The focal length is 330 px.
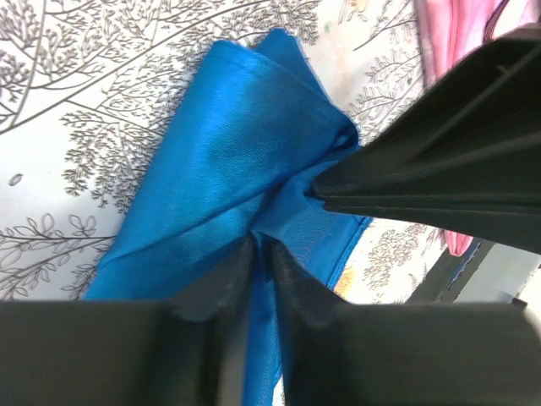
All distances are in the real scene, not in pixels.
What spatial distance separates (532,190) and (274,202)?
0.08 meters

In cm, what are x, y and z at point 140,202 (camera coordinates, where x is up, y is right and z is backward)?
(0.1, -4.0, -10.7)

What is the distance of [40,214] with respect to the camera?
98 millimetres

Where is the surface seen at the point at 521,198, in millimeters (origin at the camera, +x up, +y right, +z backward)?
(2, 64, -81)

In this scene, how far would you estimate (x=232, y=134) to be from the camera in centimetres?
10.8

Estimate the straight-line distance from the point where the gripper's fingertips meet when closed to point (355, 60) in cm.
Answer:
9.9

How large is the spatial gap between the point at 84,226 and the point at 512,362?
0.370 ft

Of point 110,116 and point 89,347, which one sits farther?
point 110,116

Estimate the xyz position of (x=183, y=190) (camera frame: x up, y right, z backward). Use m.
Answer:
(0.005, -0.026, -0.105)

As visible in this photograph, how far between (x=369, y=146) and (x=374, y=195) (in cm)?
2.3

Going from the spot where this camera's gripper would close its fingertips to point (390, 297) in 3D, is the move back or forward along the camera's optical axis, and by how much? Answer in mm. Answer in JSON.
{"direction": "forward", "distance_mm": 137}

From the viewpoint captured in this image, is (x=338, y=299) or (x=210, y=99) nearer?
(x=338, y=299)

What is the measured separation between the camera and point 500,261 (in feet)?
1.68

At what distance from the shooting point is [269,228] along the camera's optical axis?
0.450 feet

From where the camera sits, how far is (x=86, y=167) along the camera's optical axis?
10.2 centimetres

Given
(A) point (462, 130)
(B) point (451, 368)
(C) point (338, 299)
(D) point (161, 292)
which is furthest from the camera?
(D) point (161, 292)

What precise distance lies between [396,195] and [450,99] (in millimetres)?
43

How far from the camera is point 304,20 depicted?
0.433ft

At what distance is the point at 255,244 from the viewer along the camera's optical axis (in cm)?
13.7

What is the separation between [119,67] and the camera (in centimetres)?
9.8

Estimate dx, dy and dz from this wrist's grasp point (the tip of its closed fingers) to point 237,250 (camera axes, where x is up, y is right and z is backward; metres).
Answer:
(0.001, -0.009, 0.025)

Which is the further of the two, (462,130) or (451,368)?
(462,130)

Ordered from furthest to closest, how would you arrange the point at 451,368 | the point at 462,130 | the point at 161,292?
the point at 161,292, the point at 462,130, the point at 451,368

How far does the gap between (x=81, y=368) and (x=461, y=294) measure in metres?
0.50

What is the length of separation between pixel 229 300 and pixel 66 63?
7.7 centimetres

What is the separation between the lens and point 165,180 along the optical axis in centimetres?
10.4

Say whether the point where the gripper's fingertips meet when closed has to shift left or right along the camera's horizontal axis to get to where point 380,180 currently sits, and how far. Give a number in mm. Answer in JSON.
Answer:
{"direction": "right", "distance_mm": 38}
